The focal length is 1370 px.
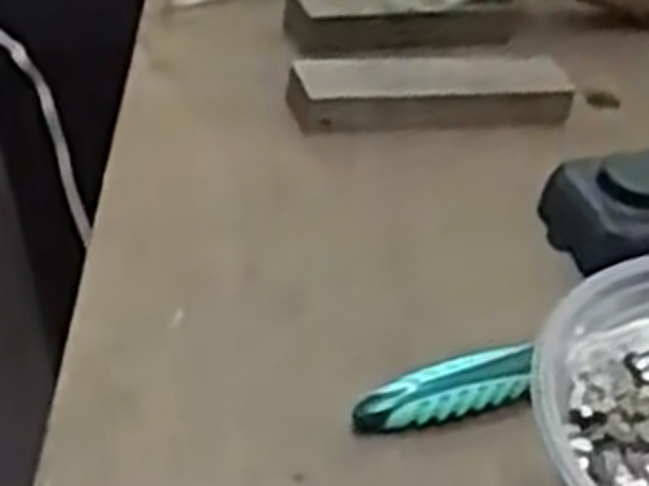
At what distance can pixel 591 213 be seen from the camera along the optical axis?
47.1 cm

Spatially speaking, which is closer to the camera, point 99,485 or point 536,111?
point 99,485

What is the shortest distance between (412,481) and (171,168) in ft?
0.503

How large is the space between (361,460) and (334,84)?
6.86 inches

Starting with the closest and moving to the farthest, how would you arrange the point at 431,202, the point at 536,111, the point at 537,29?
1. the point at 431,202
2. the point at 536,111
3. the point at 537,29

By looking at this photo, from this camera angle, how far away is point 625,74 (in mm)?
577

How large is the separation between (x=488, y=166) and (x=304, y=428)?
15.6 centimetres

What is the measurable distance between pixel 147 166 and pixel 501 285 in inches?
5.03

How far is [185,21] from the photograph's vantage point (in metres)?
0.559

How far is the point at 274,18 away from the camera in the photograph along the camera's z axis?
564 mm

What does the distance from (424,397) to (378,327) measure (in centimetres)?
4.5

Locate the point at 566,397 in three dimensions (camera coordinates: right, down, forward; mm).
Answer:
(60, 38, 339)

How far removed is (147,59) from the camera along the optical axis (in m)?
0.522

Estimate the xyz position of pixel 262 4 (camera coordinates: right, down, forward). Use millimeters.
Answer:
(-26, -98, 570)

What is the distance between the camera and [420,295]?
1.463 ft

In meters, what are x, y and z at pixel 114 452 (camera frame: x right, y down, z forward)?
(-0.056, 0.056, 0.364)

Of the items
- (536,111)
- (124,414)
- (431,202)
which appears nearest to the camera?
(124,414)

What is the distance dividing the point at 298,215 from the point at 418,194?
48 millimetres

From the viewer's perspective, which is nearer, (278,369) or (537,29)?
(278,369)

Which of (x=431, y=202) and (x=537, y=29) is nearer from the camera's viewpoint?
(x=431, y=202)

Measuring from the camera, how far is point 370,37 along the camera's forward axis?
0.560 metres

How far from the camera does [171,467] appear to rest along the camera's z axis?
361 mm

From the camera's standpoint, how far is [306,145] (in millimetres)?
500
